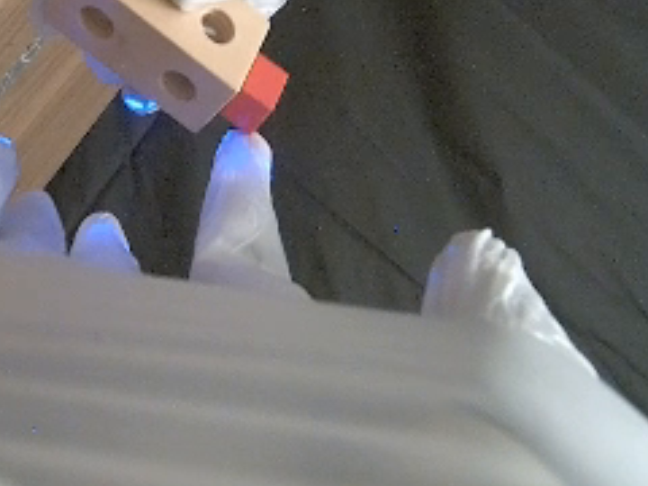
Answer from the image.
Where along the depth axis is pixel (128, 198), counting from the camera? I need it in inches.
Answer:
25.6 in
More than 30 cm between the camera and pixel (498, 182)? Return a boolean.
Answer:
true
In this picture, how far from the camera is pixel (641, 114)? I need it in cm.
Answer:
94.0 cm
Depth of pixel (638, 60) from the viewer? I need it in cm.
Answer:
95.8 cm
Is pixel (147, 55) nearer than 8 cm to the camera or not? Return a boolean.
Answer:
false
